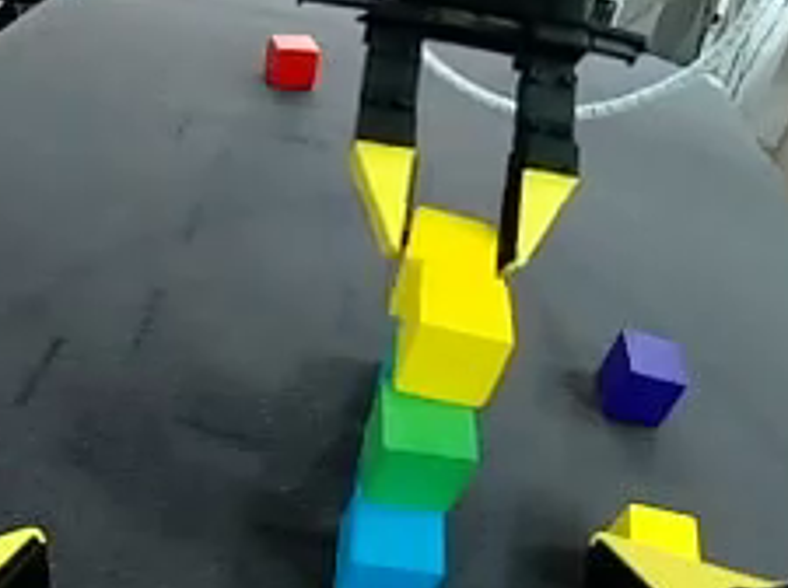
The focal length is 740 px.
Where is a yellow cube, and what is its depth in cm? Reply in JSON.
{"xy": [457, 344], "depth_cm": 21.8}
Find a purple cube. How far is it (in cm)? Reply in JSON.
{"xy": [642, 372], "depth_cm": 30.5}
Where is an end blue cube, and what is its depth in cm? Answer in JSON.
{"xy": [394, 547], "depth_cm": 22.0}
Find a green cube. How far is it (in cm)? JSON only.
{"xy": [415, 467], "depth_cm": 21.8}
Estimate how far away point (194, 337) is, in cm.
31.8
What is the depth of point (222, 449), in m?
0.276
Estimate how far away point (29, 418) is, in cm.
26.8
